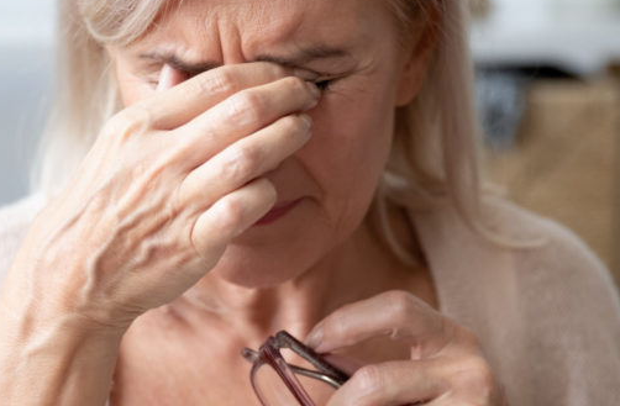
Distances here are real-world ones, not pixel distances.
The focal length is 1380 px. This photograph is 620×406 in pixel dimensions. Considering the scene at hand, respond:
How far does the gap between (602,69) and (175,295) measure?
1.72 m

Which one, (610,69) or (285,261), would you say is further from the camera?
(610,69)

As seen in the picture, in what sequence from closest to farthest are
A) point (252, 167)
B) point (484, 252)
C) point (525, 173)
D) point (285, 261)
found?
point (252, 167), point (285, 261), point (484, 252), point (525, 173)

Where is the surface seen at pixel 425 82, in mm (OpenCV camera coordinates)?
(106, -112, 1288)

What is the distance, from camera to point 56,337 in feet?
3.29

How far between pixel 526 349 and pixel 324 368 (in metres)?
0.31

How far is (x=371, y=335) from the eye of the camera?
1079mm

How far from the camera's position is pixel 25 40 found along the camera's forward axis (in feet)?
7.17

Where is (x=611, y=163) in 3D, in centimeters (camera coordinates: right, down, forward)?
(50, -6, 231)

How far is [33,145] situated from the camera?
247 centimetres

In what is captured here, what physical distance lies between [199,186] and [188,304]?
360mm

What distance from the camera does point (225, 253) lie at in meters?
1.10

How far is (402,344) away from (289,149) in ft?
1.29

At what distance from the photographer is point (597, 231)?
2.34 m

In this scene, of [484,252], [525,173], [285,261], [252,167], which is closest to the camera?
[252,167]

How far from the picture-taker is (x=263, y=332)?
1.28m

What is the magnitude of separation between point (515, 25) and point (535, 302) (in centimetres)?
102

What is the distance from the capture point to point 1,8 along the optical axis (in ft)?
8.22

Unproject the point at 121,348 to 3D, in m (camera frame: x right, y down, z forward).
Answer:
(-0.17, 0.13, 1.27)

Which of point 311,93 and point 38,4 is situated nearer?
point 311,93

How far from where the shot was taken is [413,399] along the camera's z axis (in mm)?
1066

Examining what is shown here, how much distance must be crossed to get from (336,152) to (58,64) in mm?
324

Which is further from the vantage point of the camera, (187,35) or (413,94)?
(413,94)
